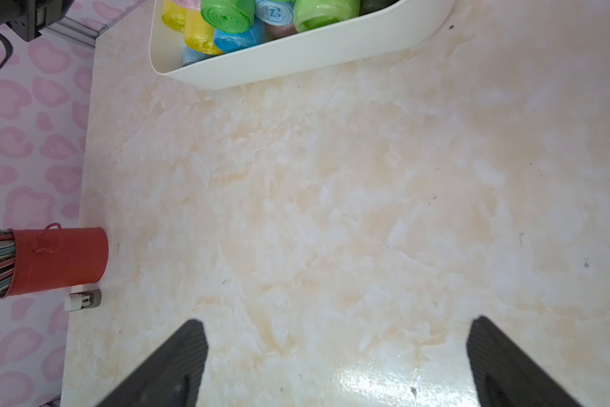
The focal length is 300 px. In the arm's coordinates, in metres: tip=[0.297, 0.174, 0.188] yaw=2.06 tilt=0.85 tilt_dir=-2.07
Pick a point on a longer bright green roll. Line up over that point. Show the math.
Longer bright green roll: at (327, 3)
Going straight down, the gripper lands at: (448, 276)
Gap right in the picture ~ -0.055 m
Gap up in the picture ~ 0.192 m
Picture right, in the arm's axes = (cos(yaw), sin(yaw)) = (cos(2.06), sin(2.06)) = (-0.470, 0.883)
Picture up, in the arm's axes = (-sin(yaw), cos(yaw)) = (-0.883, -0.470)
Move = gap right * picture right + gap up * picture up = -0.055 * (-0.470, 0.883) + 0.192 * (-0.883, -0.470) = (-0.144, -0.139) m
Goal = tip + move = (0.297, 0.174) + (-0.144, -0.139) = (0.153, 0.035) m
Distance to move = sqrt((-0.144)**2 + (-0.139)**2) = 0.200 m
Lined up already (within 0.02 m)? 0.200 >= 0.02, so no
